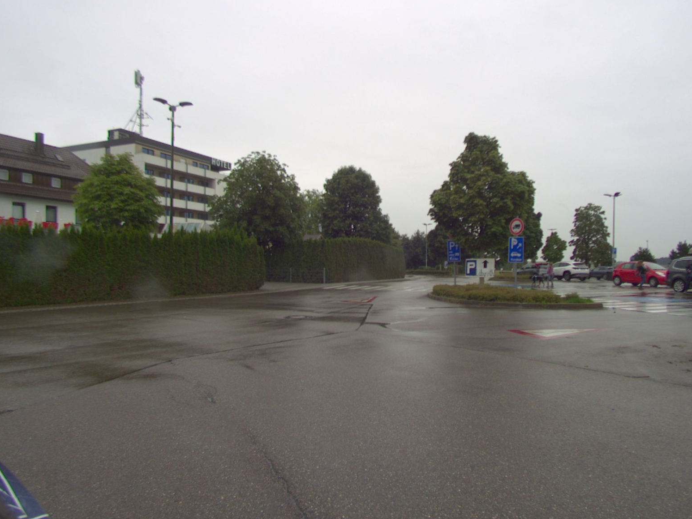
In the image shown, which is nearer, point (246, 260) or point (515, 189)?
point (515, 189)

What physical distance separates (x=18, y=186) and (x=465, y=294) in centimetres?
3880

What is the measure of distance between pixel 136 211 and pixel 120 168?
2.35m

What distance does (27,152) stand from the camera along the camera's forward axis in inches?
1642

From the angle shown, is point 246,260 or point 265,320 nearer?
point 265,320

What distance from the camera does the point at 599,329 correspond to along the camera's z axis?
934cm

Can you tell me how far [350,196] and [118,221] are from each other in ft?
83.9

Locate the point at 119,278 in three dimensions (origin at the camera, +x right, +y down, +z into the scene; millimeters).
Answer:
(-9394, 765, 18792)

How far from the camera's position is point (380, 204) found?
45565mm

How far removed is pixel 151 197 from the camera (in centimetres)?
2225

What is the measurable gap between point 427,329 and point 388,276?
2929 centimetres

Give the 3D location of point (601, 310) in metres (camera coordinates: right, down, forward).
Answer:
(8.44, 1.64, 14.57)

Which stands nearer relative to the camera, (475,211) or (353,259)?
(475,211)

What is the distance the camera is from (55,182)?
40836 millimetres

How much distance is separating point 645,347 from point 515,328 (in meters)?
2.82

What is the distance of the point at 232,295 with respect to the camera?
73.9 feet

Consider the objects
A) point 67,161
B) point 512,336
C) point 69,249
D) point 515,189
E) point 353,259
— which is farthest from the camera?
point 67,161

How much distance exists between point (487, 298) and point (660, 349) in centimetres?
840

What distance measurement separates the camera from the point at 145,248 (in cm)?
1962

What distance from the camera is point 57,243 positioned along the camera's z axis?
17331 millimetres

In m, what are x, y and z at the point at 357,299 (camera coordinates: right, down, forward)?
(0.47, 1.61, 18.46)

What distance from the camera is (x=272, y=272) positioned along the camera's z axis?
100ft

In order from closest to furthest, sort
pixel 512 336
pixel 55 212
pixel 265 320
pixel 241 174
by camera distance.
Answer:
pixel 512 336
pixel 265 320
pixel 241 174
pixel 55 212
